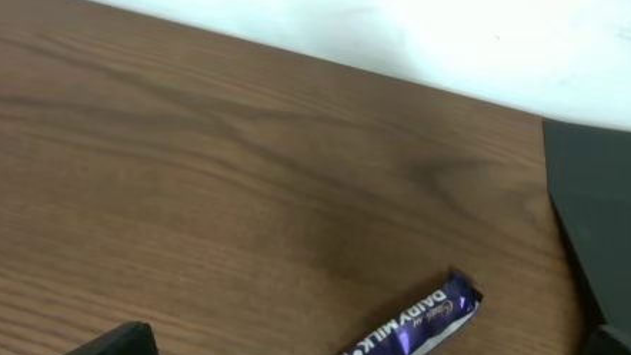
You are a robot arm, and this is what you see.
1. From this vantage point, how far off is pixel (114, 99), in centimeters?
~45 cm.
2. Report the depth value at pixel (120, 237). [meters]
~0.38 m.
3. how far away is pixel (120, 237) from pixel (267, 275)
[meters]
~0.12 m.
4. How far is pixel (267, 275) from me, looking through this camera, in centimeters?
~37 cm.
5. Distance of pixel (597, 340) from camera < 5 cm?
No.
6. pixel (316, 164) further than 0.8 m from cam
No.
